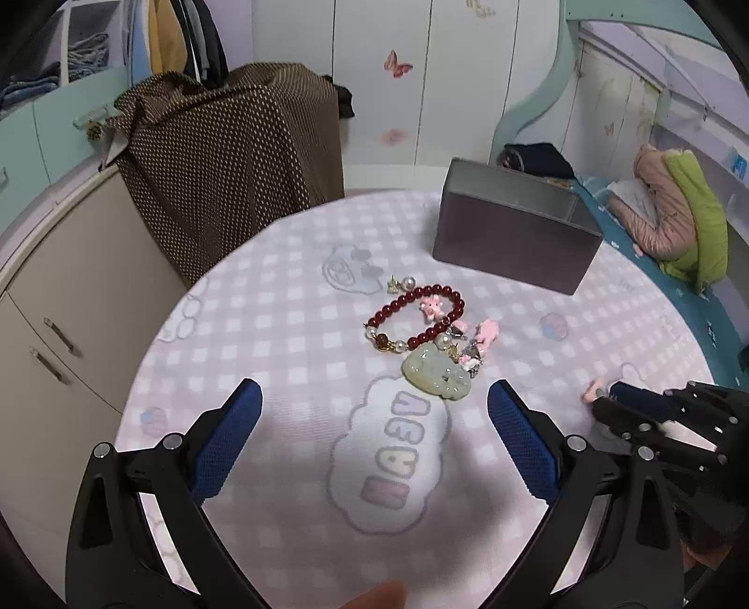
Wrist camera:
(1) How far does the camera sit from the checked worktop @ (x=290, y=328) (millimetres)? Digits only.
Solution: 193
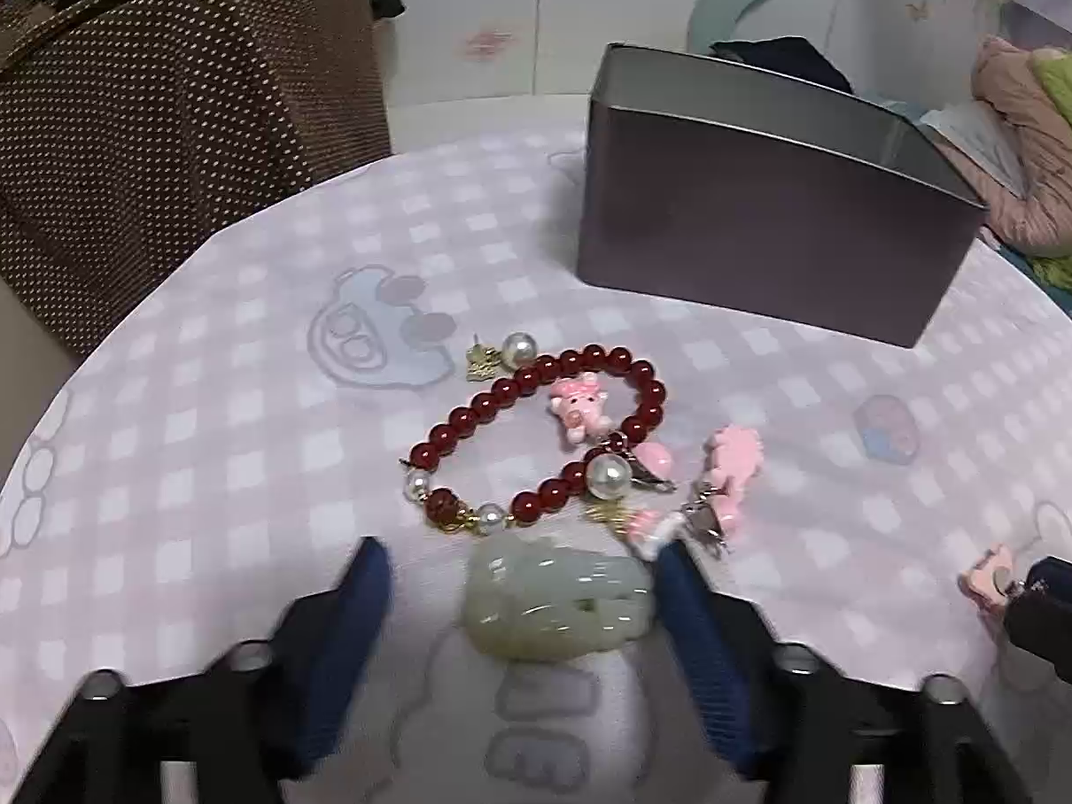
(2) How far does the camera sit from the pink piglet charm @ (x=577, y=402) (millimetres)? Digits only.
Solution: 147
